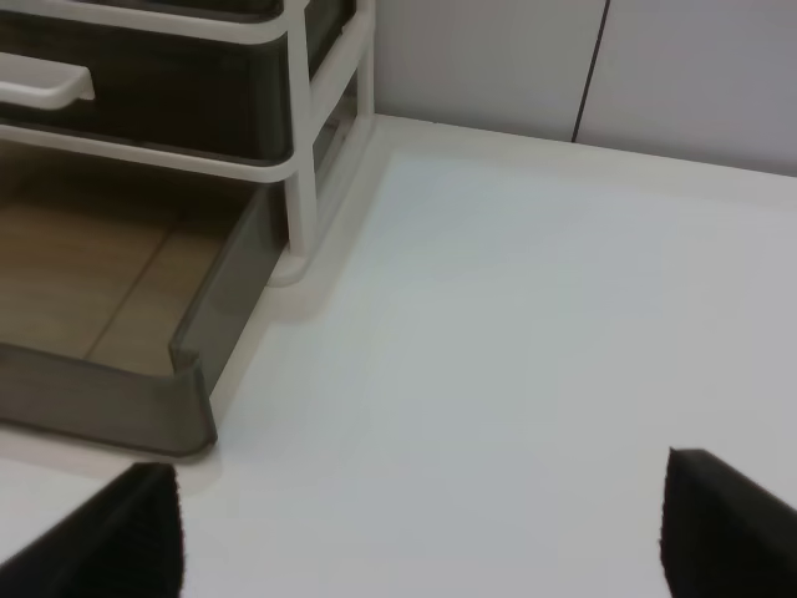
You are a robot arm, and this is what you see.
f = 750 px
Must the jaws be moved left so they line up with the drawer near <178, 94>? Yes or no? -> Yes.
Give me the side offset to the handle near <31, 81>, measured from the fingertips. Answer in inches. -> Best guess: 7.8 inches to the left.
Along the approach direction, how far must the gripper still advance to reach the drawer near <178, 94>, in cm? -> Looks like 33.5 centimetres.
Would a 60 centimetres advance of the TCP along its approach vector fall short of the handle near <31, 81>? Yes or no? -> No.
